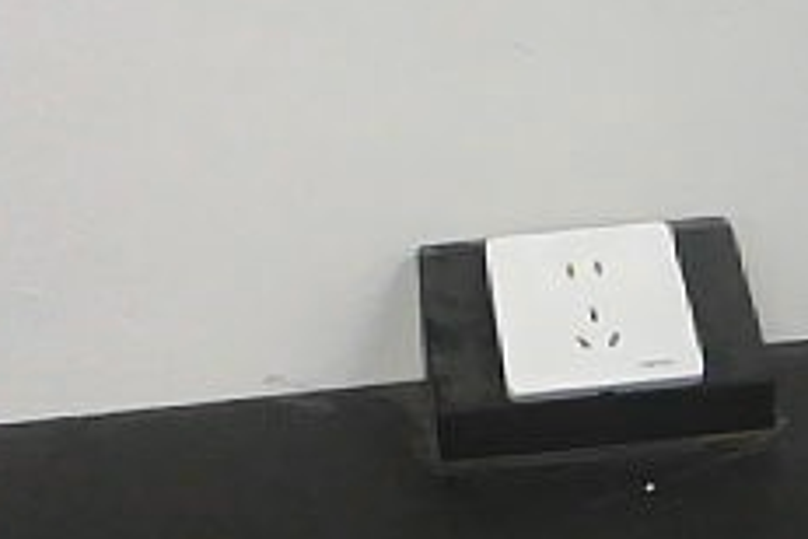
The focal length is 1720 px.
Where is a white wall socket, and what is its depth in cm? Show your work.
Location: (592, 306)
Edges: (496, 320), (687, 300)
Size in the image = sqrt((687 - 496)^2 + (320 - 300)^2) = 192 px
Physical size: about 8.5 cm
Depth = focal length * physical size / size in the image = 1720 * 8.5 / 192 = 76.1 cm
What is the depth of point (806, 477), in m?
0.70
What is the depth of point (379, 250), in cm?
80.2
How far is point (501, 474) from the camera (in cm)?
72.7
